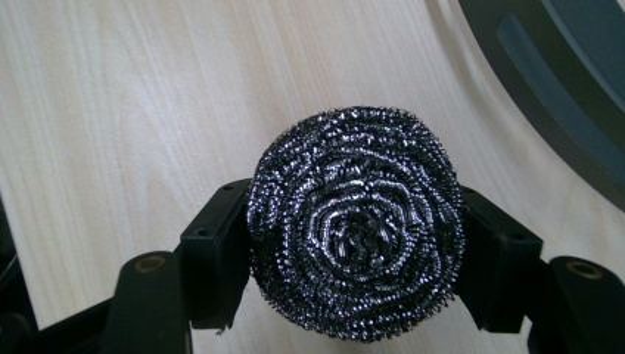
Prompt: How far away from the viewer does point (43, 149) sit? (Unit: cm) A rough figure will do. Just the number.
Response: 15

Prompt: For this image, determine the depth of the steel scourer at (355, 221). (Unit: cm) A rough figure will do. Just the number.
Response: 7

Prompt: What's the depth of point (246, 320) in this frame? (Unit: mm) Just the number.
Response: 144

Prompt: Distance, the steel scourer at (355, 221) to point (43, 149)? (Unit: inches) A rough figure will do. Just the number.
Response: 6

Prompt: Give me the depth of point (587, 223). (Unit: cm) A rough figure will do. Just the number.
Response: 15

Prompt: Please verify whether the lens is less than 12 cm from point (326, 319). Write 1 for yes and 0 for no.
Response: 1

